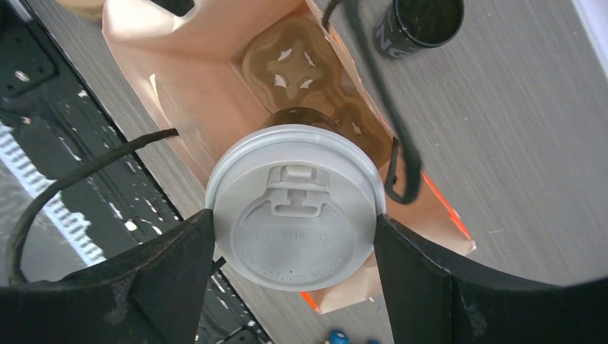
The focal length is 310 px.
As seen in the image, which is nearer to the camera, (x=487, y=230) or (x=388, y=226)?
(x=388, y=226)

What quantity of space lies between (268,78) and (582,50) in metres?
0.55

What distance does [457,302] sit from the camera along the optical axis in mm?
64

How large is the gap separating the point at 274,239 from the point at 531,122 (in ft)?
1.81

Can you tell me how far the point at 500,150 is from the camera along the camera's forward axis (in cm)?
50.1

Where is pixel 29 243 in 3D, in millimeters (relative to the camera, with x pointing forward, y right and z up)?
(388, -343, -85)

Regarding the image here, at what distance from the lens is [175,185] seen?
0.42 metres

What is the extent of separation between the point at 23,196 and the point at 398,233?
1.546 feet

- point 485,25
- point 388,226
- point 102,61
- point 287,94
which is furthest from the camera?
point 485,25

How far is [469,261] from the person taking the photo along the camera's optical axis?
0.263ft

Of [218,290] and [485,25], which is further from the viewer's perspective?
[485,25]

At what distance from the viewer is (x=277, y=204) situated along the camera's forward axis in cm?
13.2

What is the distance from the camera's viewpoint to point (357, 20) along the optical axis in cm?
44.5

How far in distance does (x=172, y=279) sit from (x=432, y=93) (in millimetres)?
480

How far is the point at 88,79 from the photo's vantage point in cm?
39.0

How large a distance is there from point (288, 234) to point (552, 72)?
1.950ft

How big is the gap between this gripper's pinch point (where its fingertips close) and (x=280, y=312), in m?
0.36

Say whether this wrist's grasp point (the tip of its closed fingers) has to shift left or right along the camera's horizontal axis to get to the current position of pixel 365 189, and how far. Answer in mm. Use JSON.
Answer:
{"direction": "right", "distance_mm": 30}

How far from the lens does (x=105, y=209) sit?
0.40m

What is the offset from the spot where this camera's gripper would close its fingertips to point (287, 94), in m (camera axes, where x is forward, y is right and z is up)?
(0.209, -0.012, 0.112)

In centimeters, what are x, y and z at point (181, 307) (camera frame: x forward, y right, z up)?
(9.6, -3.7, -4.1)

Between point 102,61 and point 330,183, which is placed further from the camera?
point 102,61

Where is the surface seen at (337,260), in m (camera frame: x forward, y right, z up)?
(0.145, 0.017, -0.040)

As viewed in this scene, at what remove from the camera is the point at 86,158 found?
15.54 inches

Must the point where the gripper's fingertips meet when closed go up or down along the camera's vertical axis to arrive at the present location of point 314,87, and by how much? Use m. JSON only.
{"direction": "up", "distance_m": 0.120}

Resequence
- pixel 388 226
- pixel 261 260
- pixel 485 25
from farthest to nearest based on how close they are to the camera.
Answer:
1. pixel 485 25
2. pixel 261 260
3. pixel 388 226

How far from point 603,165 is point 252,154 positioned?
68.7cm
